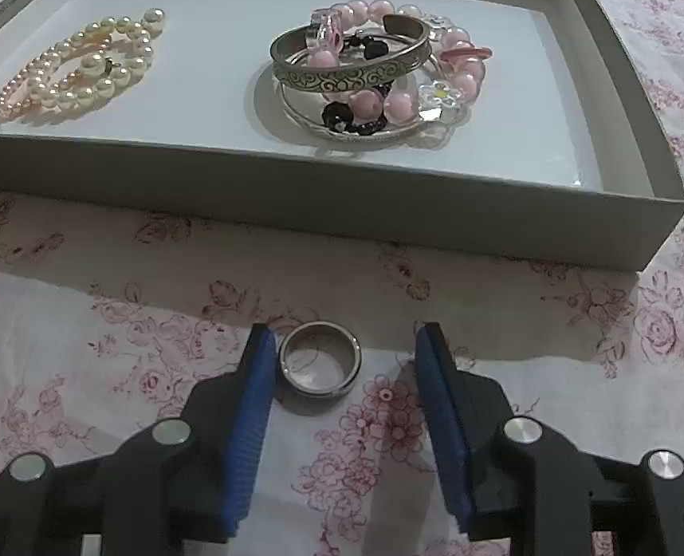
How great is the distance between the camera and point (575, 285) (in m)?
0.14

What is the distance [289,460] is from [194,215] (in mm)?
83

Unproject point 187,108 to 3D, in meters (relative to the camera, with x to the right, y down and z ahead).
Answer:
(-0.065, -0.069, 0.188)

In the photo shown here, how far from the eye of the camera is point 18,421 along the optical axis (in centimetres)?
11.8

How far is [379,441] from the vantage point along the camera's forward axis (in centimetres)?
11.9

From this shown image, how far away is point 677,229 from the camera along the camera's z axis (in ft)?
0.50

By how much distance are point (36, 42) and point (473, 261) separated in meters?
0.28

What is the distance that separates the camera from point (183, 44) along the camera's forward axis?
0.711 ft

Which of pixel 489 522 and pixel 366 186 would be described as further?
pixel 366 186

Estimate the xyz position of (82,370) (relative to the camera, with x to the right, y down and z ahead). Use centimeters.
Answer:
(-7.6, 2.9, 12.8)

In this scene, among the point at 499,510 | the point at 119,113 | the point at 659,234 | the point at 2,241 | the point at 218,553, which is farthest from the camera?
the point at 119,113

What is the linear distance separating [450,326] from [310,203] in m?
0.05

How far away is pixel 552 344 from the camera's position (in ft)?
0.43

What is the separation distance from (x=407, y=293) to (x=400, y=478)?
0.05 m

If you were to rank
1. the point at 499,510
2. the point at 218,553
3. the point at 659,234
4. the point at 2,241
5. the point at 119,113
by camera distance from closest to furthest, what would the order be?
the point at 499,510 < the point at 218,553 < the point at 659,234 < the point at 2,241 < the point at 119,113

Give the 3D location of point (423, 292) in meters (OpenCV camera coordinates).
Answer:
(0.024, 0.004, 0.142)

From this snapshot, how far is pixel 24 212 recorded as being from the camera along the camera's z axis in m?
0.16

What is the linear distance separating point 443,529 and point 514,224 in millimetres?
83

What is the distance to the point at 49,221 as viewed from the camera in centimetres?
15.7

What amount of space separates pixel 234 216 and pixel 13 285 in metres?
0.08

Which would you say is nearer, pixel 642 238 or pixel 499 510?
pixel 499 510

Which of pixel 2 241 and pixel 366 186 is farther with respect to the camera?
pixel 2 241

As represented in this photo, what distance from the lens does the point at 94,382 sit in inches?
4.97
